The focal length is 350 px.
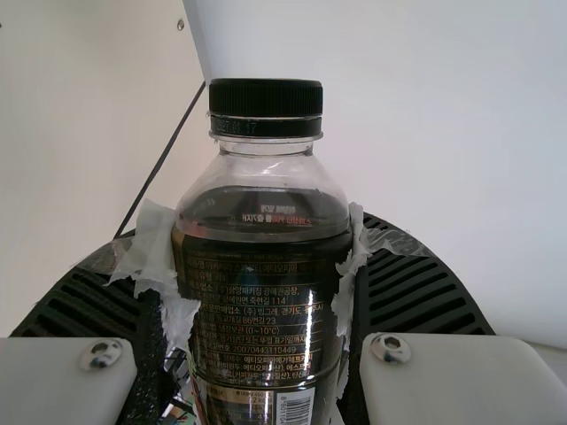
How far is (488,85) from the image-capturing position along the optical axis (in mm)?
429

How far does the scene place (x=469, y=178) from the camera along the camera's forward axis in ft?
1.917

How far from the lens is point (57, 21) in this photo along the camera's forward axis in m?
0.281

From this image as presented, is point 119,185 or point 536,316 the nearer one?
point 119,185

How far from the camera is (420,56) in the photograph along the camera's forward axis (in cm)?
42.7

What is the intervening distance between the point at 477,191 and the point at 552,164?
121 millimetres

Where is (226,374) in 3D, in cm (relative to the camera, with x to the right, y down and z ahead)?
(-1.7, 4.9, 10.1)

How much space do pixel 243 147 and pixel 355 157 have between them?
1.873 feet

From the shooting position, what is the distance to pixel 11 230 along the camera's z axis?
0.341 meters

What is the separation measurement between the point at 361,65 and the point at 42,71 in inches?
14.58

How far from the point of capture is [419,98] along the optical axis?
485 mm

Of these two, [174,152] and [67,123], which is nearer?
[67,123]

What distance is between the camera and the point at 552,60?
0.375 m

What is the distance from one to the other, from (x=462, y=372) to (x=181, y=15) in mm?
493

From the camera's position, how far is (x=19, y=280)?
1.248 ft

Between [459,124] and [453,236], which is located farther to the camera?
[453,236]

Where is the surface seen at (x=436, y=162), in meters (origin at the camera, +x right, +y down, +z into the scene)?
(0.258, -0.075, 0.581)

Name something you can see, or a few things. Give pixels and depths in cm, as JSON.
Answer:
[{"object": "bottle", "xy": [261, 291], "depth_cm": 9.3}]
